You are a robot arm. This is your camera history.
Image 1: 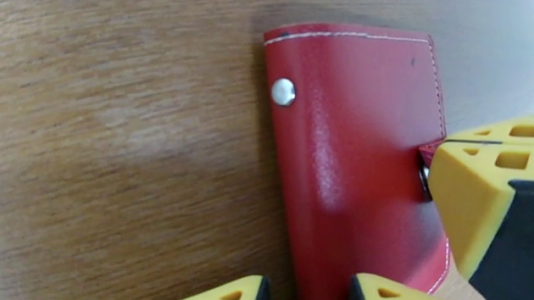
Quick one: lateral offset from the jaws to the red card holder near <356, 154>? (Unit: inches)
right by 0.4 inches

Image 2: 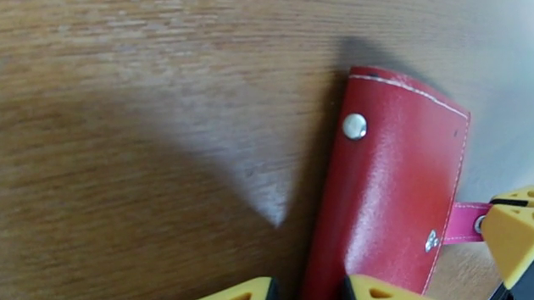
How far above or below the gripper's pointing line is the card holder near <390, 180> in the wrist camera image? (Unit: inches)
up by 1.1 inches

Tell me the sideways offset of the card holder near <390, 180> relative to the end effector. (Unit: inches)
right by 0.7 inches

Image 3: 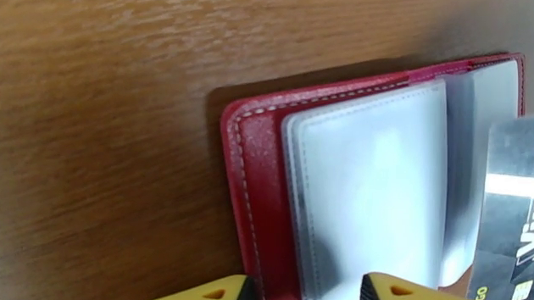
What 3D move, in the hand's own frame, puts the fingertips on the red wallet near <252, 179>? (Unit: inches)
left by 0.6 inches / up by 1.3 inches / forward by 0.3 inches

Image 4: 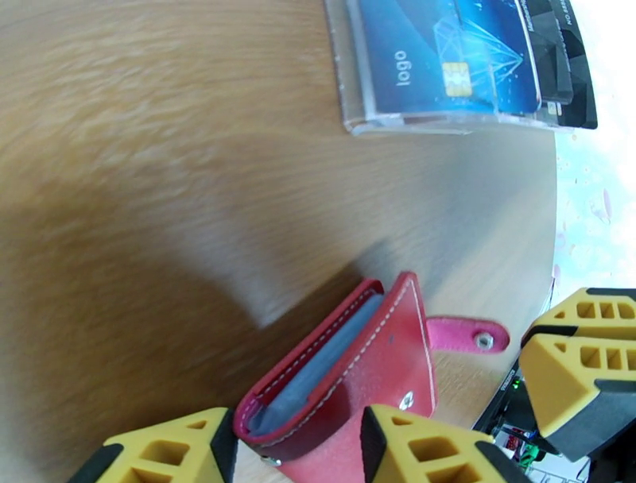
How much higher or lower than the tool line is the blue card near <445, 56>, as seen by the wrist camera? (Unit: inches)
up by 3.9 inches

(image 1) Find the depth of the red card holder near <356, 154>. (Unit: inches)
3.7 inches

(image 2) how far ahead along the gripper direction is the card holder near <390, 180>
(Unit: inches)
0.5 inches

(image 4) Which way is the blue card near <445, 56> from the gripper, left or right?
right

